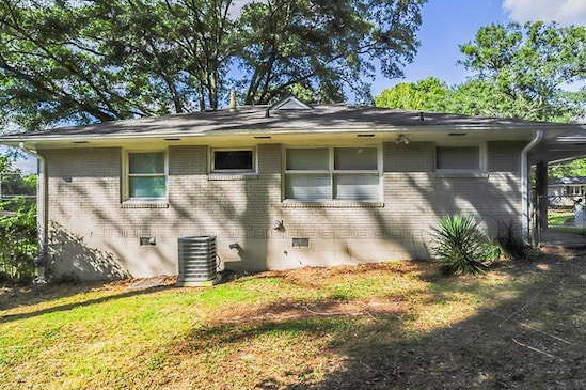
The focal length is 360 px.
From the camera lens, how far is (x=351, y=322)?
4.41 meters

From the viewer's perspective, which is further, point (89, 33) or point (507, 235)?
point (89, 33)

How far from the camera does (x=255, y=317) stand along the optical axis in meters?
4.79

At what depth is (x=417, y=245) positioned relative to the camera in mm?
7605

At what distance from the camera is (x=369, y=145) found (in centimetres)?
788

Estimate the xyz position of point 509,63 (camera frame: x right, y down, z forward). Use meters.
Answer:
(15.63, -9.45, 25.99)

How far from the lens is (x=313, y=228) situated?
25.7ft

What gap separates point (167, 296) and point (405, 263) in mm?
4606

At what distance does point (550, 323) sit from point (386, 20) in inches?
726

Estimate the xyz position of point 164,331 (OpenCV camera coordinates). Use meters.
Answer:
(-1.55, 1.66, 4.43)

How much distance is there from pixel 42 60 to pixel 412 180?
1751 cm

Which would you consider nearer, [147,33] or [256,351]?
[256,351]

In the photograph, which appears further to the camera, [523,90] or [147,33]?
[523,90]

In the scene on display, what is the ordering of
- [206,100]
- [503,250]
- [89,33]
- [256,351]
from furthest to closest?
[206,100] → [89,33] → [503,250] → [256,351]

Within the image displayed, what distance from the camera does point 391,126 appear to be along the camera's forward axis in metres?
7.01

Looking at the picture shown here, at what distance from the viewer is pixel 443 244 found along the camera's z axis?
6.86 metres

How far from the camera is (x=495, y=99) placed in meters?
23.2

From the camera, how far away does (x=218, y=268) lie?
7.90 m

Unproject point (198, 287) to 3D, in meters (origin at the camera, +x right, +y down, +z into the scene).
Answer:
(-1.75, 1.72, 6.77)

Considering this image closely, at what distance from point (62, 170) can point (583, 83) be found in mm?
27233

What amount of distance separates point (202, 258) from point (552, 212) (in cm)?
1969

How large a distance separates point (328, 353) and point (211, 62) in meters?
18.0

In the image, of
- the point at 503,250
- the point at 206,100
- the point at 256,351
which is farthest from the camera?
the point at 206,100
